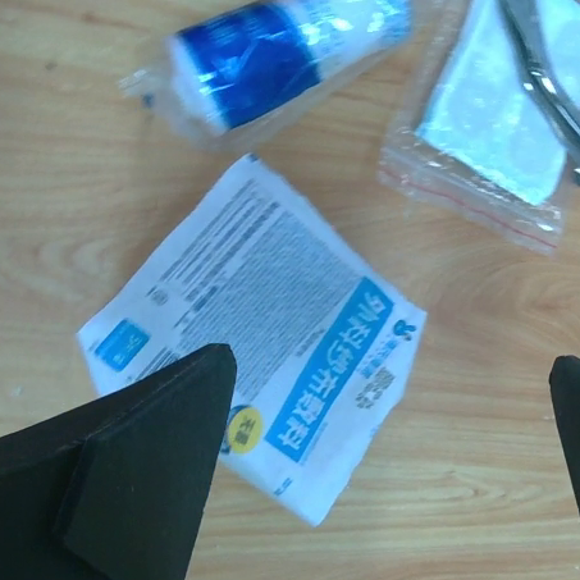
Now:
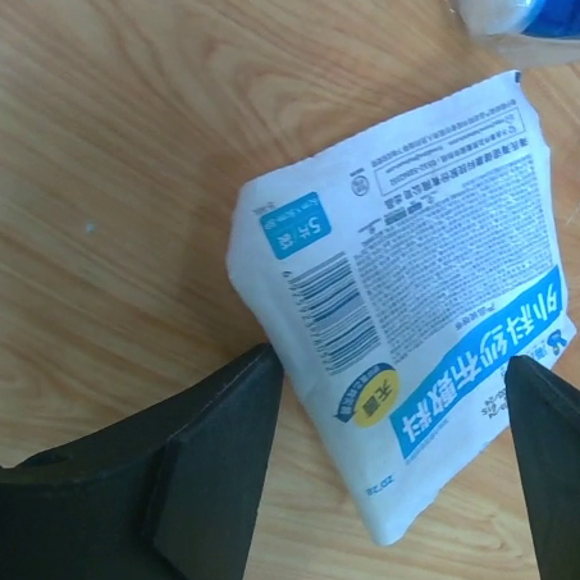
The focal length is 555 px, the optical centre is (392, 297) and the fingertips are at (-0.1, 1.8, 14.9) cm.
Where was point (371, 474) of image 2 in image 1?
[270, 481]
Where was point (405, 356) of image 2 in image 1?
[257, 393]
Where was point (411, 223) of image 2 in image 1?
[216, 302]
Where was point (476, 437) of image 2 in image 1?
[361, 426]
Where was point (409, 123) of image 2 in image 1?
[177, 238]
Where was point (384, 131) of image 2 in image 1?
[161, 253]
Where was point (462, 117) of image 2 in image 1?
[215, 213]
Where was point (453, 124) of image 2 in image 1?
[211, 221]
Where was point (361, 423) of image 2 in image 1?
[240, 450]
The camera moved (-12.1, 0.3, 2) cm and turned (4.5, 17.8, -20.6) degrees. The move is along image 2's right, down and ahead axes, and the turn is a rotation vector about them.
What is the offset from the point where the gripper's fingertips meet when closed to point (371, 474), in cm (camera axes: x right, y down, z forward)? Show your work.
In image 1: (270, 481)
Lens distortion: small
With the camera's turn undone = (270, 481) rotated by (-4.5, -17.8, 20.6) degrees = (-15, 463)
Parallax in x = -15 − 371 = -386 px
Pixels from centre = -15 − 392 = -407 px
Depth = (focal length × move right − pixels from centre × move ahead) ÷ parallax = (555 × (-12.1) − (-407) × 2) ÷ (-386) = (-6715.5 − (-814)) ÷ (-386) = -5901.5 ÷ (-386) = 15.3 cm
Right of the camera = (x − centre x) × depth ÷ focal length = (371 − 392) × 15.3 ÷ 555 = -0.6 cm
Down from the camera = (y − centre y) × depth ÷ focal length = (474 − 297) × 15.3 ÷ 555 = 4.9 cm
From the fingertips = (right, down, depth) − fingertips = (-0.6, 4.9, 15.3) − (-0.1, 1.8, 14.9) = (-0.5, 3.1, 0.4) cm
Would closing now pinch that exact spot? no
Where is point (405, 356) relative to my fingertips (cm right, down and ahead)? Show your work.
In image 1: (257, 393)
Lens distortion: small
With the camera's turn undone = (257, 393) rotated by (-4.5, -17.8, 20.6) degrees = (12, 359)
Parallax in x = 12 − 405 = -393 px
Pixels from centre = 12 − 392 = -380 px
Depth = (focal length × move right − pixels from centre × move ahead) ÷ parallax = (555 × (-12.1) − (-380) × 2) ÷ (-393) = (-6715.5 − (-760)) ÷ (-393) = -5955.5 ÷ (-393) = 15.2 cm
Right of the camera = (x − centre x) × depth ÷ focal length = (405 − 392) × 15.2 ÷ 555 = 0.4 cm
Down from the camera = (y − centre y) × depth ÷ focal length = (356 − 297) × 15.2 ÷ 555 = 1.6 cm
From the fingertips = (right, down, depth) − fingertips = (0.4, 1.6, 15.2) − (-0.1, 1.8, 14.9) = (0.5, -0.2, 0.3) cm
Would closing now pinch that exact spot? yes
